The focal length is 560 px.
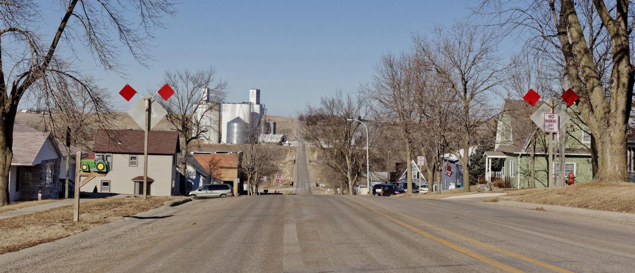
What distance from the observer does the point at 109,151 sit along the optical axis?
53.6 metres

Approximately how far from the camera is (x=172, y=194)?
173 ft

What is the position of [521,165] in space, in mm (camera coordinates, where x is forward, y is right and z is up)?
(48139, 17288, -2489)

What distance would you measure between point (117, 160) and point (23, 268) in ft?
161

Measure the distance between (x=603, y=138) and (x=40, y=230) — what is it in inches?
699

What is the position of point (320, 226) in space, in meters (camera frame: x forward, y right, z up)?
(12.12, 0.06, -1.94)

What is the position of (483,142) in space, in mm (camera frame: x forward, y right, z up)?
(52016, 15191, -524)

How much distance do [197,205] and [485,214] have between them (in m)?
11.2

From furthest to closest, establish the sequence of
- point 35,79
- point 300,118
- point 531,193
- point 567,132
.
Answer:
point 300,118 > point 567,132 > point 531,193 > point 35,79

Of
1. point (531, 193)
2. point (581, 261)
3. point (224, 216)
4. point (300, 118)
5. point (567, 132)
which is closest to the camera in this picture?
point (581, 261)

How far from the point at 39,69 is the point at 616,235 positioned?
1750 cm

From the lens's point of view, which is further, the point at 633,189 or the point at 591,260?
the point at 633,189

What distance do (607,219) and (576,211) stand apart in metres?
1.84

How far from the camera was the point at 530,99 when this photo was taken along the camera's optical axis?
25.1 meters

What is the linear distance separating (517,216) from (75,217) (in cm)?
1147

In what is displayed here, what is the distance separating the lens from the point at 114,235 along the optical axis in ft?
39.2

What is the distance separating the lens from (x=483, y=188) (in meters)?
38.6

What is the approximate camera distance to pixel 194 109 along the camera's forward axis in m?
54.5

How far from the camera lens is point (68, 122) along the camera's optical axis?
19.8m

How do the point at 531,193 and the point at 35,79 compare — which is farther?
the point at 531,193

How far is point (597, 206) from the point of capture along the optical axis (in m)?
16.6

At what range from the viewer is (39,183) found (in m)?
35.8

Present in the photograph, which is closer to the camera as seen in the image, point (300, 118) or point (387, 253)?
point (387, 253)
